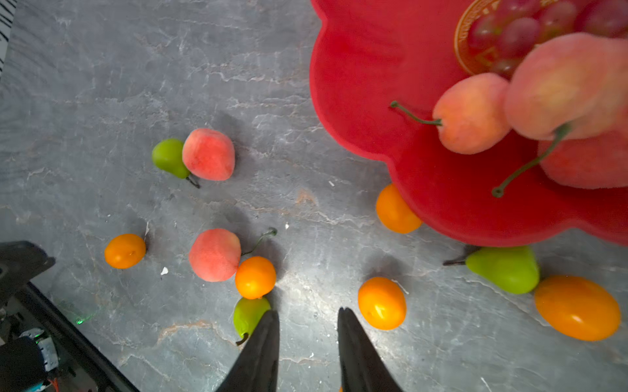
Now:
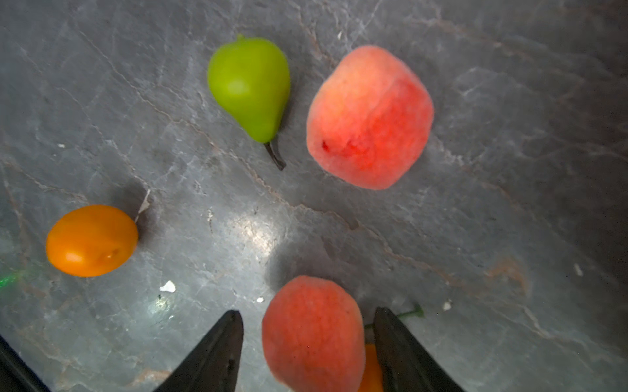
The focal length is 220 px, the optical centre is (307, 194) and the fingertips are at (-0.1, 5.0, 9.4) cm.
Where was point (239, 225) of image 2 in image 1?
[188, 223]
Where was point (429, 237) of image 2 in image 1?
[266, 194]
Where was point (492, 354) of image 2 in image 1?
[316, 244]
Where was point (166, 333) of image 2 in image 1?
[168, 300]
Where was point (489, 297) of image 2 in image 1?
[302, 213]
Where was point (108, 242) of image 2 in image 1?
[129, 247]
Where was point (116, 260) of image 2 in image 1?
[135, 257]
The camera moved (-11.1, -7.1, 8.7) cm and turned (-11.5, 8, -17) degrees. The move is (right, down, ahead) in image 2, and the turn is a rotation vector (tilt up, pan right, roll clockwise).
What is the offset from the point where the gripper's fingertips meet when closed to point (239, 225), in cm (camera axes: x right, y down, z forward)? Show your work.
In image 1: (188, 223)
Lens distortion: small
With the camera's turn undone = (188, 223) rotated by (11.5, -8, 17) degrees = (147, 135)
Disparity in x = 147 - 239 = -92 px
Pixels from centre = 147 - 307 = -160 px
Depth = (focal length * move right - pixels from centre * move ahead) / disparity = (220 * (-11.1) - (-160) * 8.7) / (-92) = (-2442 - (-1392)) / (-92) = -1050 / (-92) = 11.4 cm
Right of the camera = (x - centre x) * depth / focal length = (239 - 307) * 11.4 / 220 = -3.5 cm
Down from the camera = (y - centre y) * depth / focal length = (225 - 194) * 11.4 / 220 = 1.6 cm
Offset = (right, down, depth) - fingertips = (-3.5, 1.6, 11.4) - (-0.1, 5.0, 9.4) = (-3.4, -3.4, 2.0) cm
Between the fingers? no
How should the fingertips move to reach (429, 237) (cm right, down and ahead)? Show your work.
In image 1: (266, 194)
Lens distortion: small
With the camera's turn undone = (266, 194) rotated by (11.5, -8, 17) degrees = (241, 131)
Disparity in x = 241 - 429 = -188 px
Pixels from centre = 241 - 307 = -66 px
Depth = (focal length * move right - pixels from centre * move ahead) / disparity = (220 * (-11.1) - (-66) * 8.7) / (-188) = (-2442 - (-574.2)) / (-188) = -1867.8 / (-188) = 9.9 cm
Right of the camera: about 5.6 cm
Down from the camera: about 1.8 cm
Offset = (right, down, depth) - fingertips = (5.6, 1.8, 9.9) - (-0.1, 5.0, 9.4) = (5.7, -3.2, 0.5) cm
Between the fingers? no
